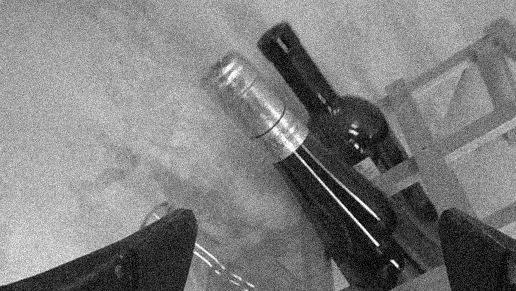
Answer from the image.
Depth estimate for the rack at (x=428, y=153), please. 29.4 centimeters
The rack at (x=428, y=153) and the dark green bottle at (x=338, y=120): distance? 7.8 centimeters
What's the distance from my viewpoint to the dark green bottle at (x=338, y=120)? 33.5 centimeters
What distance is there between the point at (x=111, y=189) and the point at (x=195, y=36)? 14.3 centimeters
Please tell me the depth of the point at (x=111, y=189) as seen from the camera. 33.2 centimeters
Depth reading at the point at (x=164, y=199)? 35.5 centimeters
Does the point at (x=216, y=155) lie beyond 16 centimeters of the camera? Yes
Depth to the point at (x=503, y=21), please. 34.8 centimeters
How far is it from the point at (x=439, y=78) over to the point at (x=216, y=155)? 21.7 centimeters
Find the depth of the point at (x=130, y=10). 33.6 centimeters
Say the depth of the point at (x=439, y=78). 36.9 centimeters
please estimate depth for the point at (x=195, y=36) 36.5 centimeters
